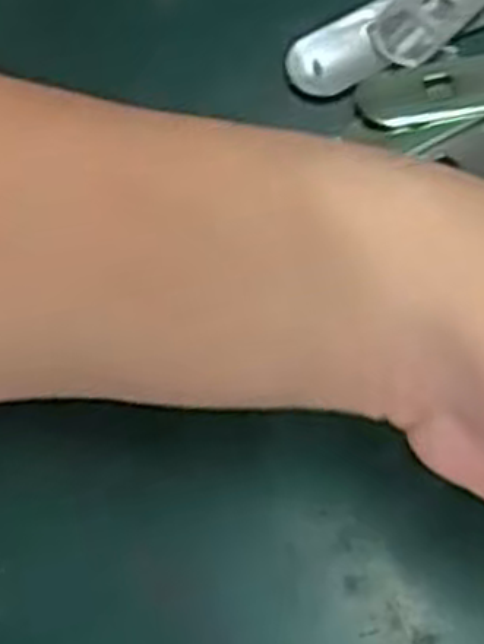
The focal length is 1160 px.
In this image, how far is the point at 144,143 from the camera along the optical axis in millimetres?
218

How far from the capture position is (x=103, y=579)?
0.28 meters

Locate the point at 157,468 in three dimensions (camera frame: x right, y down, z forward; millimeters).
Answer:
(-20, 36, 284)

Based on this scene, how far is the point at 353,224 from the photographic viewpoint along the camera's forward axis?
0.19 m

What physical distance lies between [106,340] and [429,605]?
4.26 inches

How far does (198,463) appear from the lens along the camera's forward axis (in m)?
0.28

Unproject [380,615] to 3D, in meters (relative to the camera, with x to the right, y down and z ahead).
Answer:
(0.033, 0.069, 0.273)

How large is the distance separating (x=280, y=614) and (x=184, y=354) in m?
0.09

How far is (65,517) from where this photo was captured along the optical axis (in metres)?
0.28

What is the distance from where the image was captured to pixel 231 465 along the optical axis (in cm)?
28.4

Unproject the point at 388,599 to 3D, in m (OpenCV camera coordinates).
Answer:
(0.035, 0.066, 0.275)

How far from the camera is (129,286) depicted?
0.701ft

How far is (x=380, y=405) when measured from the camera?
21.4 centimetres

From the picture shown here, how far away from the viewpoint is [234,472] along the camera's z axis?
283mm
